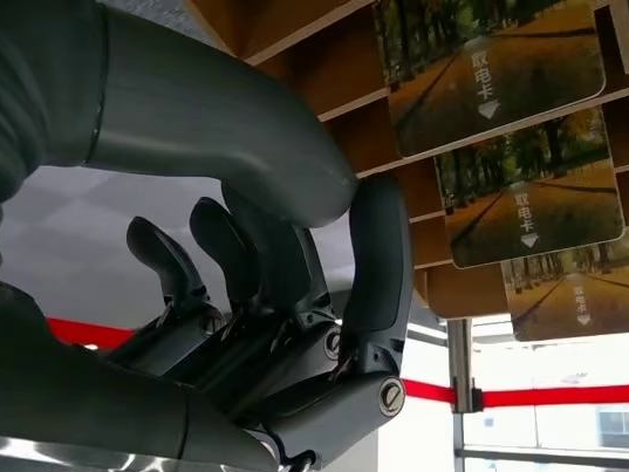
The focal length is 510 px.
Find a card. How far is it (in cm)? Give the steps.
Pixel: (490, 61)
Edges: (387, 79), (597, 43)
Size in the image = √((597 − 387)² + (79 − 43)²) = 213 px
True size ≈ 5.3 cm
Distance = focal length × true size ÷ size in the image = 510 × 5.3 ÷ 213 = 12.7 cm
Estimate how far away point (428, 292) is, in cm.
23.2
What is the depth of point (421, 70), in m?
0.138
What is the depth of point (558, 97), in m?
0.120
